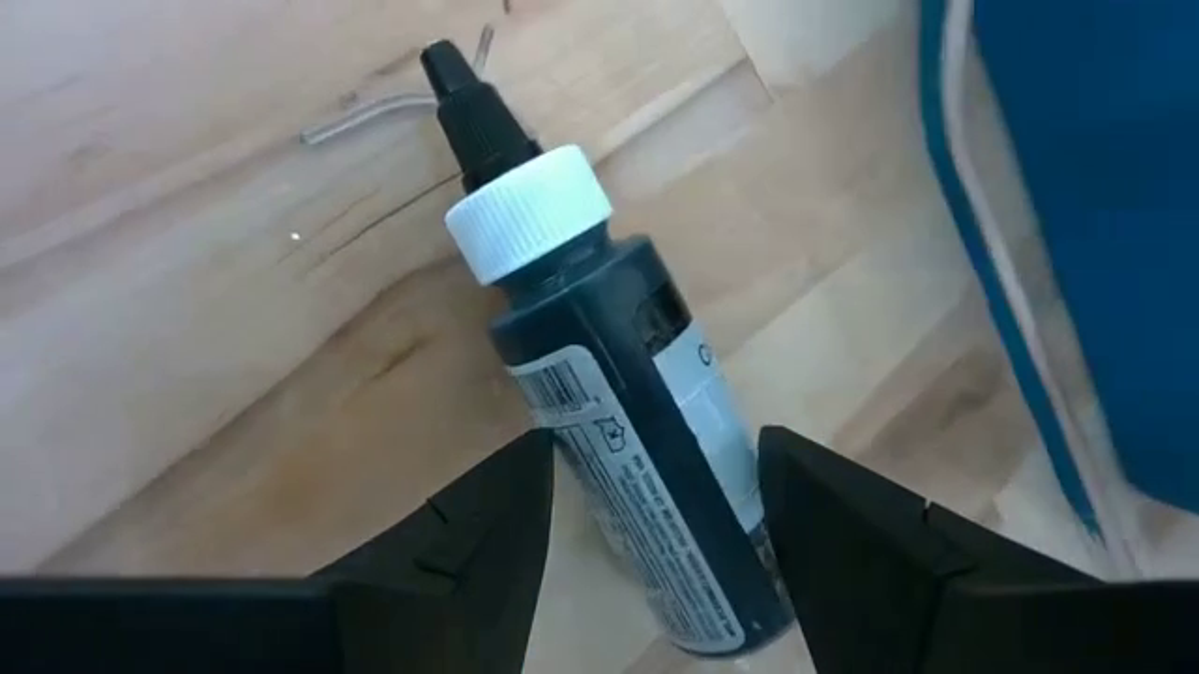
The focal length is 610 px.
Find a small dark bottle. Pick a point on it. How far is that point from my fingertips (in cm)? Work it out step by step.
Where the fingertips would meet: pixel (661, 448), depth ≈ 11.0 cm
Small dark bottle: pixel (596, 337), depth ≈ 9.5 cm
Ahead = object depth - fingertip depth = 9.5 - 11.0 = -1.5 cm
Right of the fingertips ≈ -1.1 cm
Down from the fingertips ≈ -2.0 cm
Total distance = sqrt(ahead^2 + right^2 + down^2) = sqrt((-1.5)^2 + (-1.1)^2 + (-2.0)^2) = 2.7 cm
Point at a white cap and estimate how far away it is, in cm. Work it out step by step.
Pixel: (544, 203)
Edge pixels: (461, 249), (594, 175)
Size in the image = sqrt((594 - 461)^2 + (249 - 175)^2) = 152 px
True size ≈ 2.5 cm
Depth = focal length * true size / size in the image = 610 * 2.5 / 152 = 10.0 cm
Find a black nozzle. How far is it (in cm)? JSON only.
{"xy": [493, 146], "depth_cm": 10.2}
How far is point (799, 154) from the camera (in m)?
0.15
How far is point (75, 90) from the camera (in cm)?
10.1
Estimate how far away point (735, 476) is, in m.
0.10
